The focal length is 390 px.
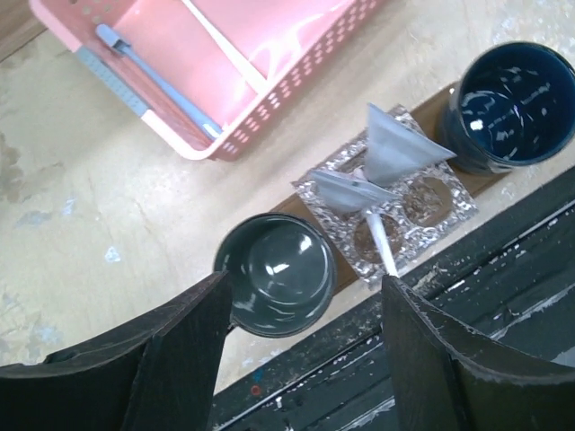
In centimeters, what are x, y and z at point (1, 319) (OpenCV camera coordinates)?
(-30.3, 11.1, 43.9)

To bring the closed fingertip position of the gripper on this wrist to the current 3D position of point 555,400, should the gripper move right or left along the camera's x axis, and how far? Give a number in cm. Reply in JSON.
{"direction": "right", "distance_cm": 2.3}

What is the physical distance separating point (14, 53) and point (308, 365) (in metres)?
0.454

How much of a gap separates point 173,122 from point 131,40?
13.6 centimetres

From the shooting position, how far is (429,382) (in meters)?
0.078

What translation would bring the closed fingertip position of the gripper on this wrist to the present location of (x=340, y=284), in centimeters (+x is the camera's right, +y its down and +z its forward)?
(4.3, 3.9, 21.3)

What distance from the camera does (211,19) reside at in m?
0.410

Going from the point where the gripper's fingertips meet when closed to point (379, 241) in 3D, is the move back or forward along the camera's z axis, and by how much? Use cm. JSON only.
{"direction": "forward", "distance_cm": 13.0}

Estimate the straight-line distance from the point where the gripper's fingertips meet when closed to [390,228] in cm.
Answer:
14.8

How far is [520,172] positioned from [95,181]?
43.7 cm

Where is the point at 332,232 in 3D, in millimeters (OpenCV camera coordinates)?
(34, 12, 283)

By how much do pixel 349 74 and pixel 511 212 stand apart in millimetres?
214

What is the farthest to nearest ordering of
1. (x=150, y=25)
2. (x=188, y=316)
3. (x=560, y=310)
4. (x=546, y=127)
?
(x=150, y=25)
(x=560, y=310)
(x=546, y=127)
(x=188, y=316)

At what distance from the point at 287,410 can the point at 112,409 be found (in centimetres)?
36.4

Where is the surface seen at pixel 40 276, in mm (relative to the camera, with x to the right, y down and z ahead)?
(-260, 64, 434)

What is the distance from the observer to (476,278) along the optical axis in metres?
0.367

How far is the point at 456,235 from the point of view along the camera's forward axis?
37.3cm

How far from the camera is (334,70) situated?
392mm

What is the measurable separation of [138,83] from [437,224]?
30.0cm

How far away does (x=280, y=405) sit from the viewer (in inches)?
15.46

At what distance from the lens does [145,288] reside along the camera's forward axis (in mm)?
417

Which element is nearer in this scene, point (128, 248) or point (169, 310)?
point (169, 310)

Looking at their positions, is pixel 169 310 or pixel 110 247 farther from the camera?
pixel 110 247

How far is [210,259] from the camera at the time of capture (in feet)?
1.337

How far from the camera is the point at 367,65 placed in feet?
1.271

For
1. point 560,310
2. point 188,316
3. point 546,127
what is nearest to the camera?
point 188,316

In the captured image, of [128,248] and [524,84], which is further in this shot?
[128,248]
